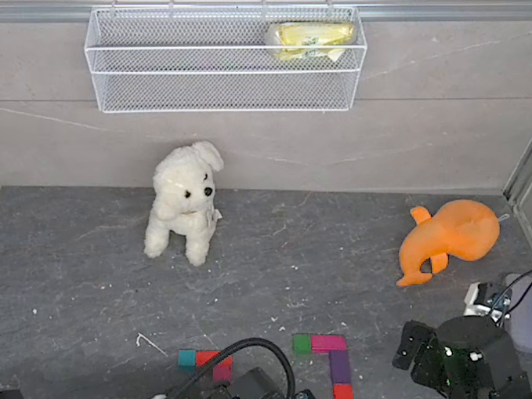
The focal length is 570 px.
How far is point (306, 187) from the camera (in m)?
1.25
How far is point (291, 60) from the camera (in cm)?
90.7
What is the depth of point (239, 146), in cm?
116.5
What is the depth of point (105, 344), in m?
1.01
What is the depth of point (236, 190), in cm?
124.5
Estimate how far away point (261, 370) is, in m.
0.69
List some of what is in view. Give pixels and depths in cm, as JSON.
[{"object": "yellow packet in basket", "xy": [298, 40], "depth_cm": 86.8}, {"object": "orange toy watering can", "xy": [463, 230], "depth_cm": 108.2}, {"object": "white plush dog", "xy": [184, 192], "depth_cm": 98.7}, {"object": "white wire mesh basket", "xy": [139, 46], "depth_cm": 93.8}]
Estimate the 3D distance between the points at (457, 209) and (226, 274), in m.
0.47
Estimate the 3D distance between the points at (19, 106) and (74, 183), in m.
0.20
